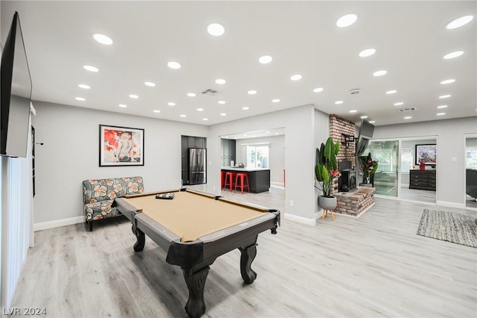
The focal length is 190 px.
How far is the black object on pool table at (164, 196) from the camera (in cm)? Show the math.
Endpoints: (155, 196), (174, 196)
Real size ~ 29.8 cm
Apparent size = 174 - 155 = 19 px
Distance = focal length * real size / apparent size = 190 * 29.8 / 19 = 298.0 cm
